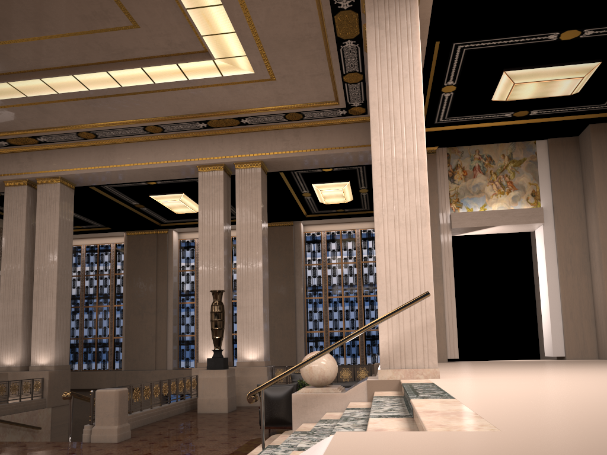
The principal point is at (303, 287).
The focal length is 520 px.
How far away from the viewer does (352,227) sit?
20.7 meters

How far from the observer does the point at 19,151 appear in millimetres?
14806

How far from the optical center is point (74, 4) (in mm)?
9109

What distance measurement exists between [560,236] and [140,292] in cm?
1543

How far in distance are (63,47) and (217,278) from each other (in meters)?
6.16

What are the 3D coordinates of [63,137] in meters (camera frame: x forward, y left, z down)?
(14.13, 6.50, -4.07)

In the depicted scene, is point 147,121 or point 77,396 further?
point 147,121

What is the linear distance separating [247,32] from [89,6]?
2.79 meters

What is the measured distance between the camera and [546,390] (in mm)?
4465

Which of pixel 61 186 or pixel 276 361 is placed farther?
pixel 276 361

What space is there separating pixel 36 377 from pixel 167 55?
349 inches

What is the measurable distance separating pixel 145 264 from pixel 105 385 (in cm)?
506

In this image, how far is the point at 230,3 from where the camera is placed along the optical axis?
898 centimetres

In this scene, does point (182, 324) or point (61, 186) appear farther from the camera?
point (182, 324)

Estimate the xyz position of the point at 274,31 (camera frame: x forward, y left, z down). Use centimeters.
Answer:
(980, 54, -481)

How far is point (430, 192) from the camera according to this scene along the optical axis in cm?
1309

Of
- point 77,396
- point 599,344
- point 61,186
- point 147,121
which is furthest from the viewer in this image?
point 61,186

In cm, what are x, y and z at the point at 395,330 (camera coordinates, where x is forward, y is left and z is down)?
(651, -115, 53)

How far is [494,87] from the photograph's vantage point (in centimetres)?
1053

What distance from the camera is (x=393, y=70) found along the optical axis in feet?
22.6

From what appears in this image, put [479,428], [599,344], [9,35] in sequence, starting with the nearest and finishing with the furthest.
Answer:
1. [479,428]
2. [9,35]
3. [599,344]

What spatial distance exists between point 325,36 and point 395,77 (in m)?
3.75

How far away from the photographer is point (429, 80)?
10087 millimetres
